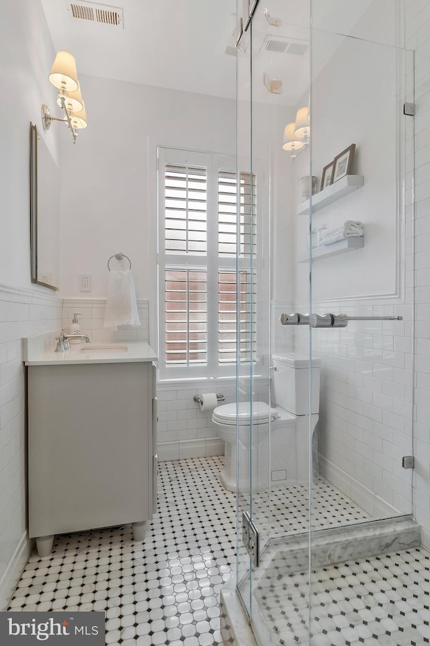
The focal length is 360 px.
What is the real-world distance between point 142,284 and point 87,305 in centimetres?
40

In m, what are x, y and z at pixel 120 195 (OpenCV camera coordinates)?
(-0.66, -0.90, 2.51)

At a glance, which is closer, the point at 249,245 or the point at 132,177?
the point at 249,245

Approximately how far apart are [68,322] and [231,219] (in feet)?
4.62

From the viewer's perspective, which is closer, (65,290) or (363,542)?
(363,542)

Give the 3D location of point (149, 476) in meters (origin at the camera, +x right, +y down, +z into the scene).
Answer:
(-0.30, 0.71, 1.64)

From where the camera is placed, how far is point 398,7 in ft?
4.60

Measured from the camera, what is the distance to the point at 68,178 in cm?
241

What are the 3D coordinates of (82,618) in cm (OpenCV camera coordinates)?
(-44, 98, 119)

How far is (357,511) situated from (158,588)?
2.63ft

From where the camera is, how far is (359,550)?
4.09 feet

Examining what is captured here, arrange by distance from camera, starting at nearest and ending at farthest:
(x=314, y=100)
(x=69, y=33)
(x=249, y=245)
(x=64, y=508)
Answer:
(x=314, y=100) → (x=249, y=245) → (x=64, y=508) → (x=69, y=33)

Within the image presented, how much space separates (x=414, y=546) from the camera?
1.34 meters

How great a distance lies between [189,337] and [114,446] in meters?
1.19

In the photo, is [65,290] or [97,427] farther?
[65,290]

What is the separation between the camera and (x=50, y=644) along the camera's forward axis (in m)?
1.06

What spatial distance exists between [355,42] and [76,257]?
6.34ft

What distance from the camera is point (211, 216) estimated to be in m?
2.70

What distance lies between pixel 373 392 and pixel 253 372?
1.77 ft

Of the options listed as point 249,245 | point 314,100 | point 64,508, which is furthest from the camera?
point 64,508

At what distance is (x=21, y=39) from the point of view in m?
1.56

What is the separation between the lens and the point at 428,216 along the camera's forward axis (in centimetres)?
136

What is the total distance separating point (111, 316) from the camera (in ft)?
7.75
